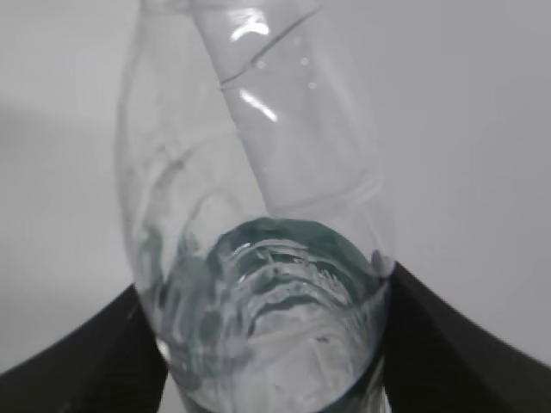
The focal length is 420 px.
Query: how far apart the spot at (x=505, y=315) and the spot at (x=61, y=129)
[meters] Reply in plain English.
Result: The real-world distance between the spot at (x=505, y=315) and the spot at (x=61, y=129) is approximately 0.333 m.
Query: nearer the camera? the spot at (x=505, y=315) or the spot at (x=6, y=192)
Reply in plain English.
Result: Of the spot at (x=6, y=192) and the spot at (x=505, y=315), the one nearer the lens is the spot at (x=6, y=192).
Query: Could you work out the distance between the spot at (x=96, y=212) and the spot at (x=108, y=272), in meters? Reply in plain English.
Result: distance from the spot at (x=96, y=212) to the spot at (x=108, y=272) is roughly 0.042 m
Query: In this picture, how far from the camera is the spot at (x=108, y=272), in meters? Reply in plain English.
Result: The spot at (x=108, y=272) lies at roughly 0.264 m from the camera.
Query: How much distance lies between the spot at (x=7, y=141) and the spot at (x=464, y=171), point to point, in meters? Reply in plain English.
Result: The estimated distance from the spot at (x=464, y=171) to the spot at (x=7, y=141) is 0.310 m.
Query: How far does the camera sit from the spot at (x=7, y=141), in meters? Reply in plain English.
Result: Relative to the camera, the spot at (x=7, y=141) sits at a depth of 0.259 m.
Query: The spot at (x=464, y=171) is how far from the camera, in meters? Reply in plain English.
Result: The distance from the camera to the spot at (x=464, y=171) is 0.317 m.
